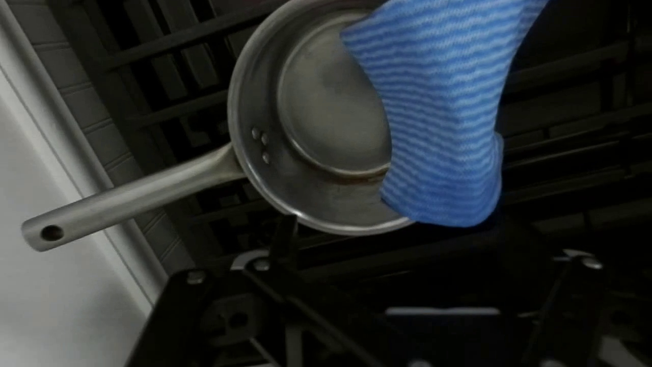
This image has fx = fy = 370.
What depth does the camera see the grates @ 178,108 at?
31.1 centimetres
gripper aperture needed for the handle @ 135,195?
2.2 centimetres
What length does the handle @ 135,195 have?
14.7 centimetres
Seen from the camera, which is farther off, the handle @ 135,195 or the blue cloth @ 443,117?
the handle
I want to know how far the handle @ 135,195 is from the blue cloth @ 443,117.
20.1 centimetres
